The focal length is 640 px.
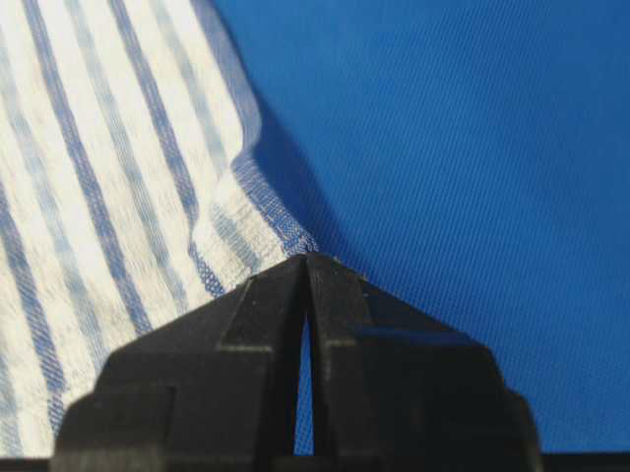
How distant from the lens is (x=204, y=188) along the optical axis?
0.203 meters

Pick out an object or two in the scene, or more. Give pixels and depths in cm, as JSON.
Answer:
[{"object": "blue towel", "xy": [90, 188], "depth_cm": 20.3}]

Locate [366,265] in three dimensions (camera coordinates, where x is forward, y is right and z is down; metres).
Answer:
(0.192, 0.017, 0.006)

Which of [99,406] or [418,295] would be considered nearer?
[99,406]

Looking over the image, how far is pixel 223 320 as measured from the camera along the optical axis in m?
0.095

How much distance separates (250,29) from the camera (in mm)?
215

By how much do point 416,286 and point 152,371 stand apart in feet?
0.411

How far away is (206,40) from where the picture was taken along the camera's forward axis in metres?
0.218

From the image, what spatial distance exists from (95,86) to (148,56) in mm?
20

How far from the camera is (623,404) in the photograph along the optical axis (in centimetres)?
18.0

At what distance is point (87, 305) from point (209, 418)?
0.135 metres

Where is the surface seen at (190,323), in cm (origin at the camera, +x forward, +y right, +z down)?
(9.4, -1.8, 1.1)

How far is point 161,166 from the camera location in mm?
206

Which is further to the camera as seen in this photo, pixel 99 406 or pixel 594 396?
pixel 594 396

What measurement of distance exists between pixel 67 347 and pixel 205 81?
0.316 feet

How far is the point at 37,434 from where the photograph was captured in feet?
0.602

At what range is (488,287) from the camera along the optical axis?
0.624 feet
